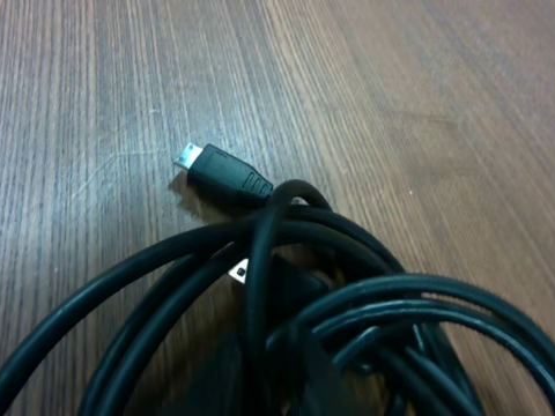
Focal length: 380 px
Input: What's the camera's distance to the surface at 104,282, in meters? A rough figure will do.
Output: 0.08 m
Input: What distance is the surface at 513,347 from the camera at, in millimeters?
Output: 92 mm
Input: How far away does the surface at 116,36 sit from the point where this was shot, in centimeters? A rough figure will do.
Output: 16 cm
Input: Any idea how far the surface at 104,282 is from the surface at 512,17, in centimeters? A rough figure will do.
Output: 39 cm
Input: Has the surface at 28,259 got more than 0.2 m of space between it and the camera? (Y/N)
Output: N
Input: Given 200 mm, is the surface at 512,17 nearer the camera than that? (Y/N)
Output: N
